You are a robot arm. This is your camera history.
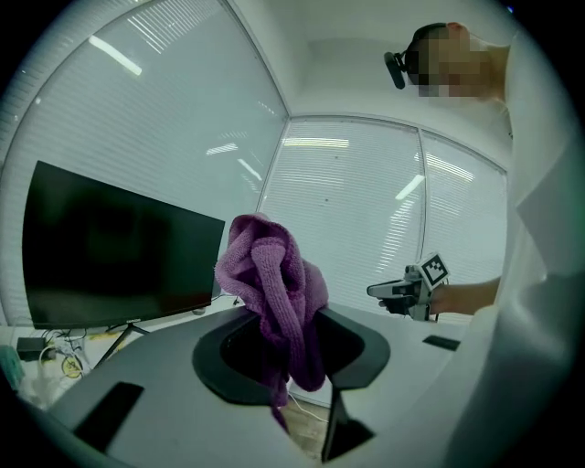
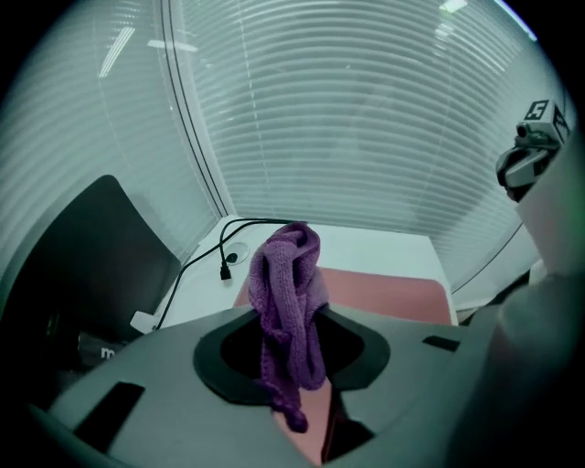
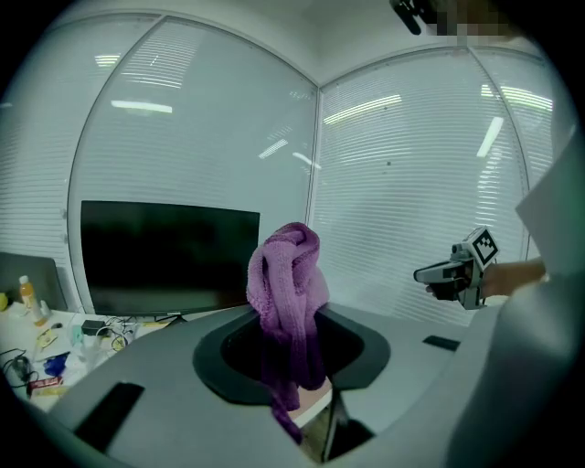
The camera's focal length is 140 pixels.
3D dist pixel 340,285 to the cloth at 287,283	31.4 inches
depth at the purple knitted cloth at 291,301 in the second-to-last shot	3.1 inches
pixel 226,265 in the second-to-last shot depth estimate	9.8 inches
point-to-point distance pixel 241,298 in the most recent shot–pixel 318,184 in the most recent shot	32.3 inches
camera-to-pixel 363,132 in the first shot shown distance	34.2 inches
